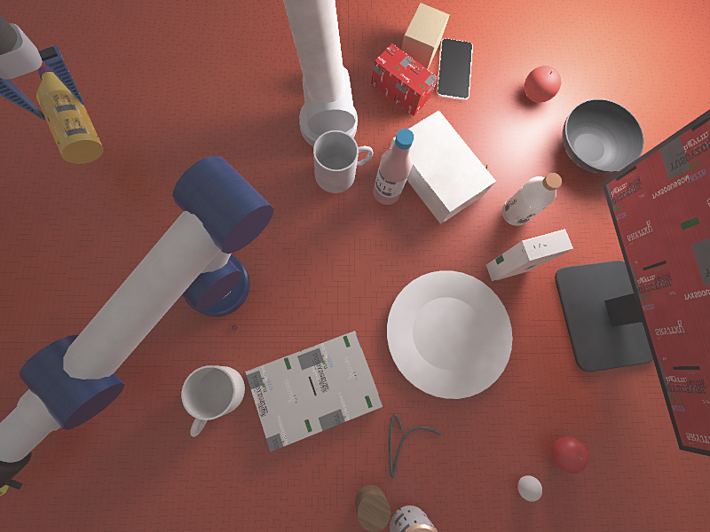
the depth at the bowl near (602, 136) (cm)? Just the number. 101.4
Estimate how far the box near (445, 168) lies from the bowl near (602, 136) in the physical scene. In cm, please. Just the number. 42.3
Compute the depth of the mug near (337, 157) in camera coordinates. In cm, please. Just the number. 96.0
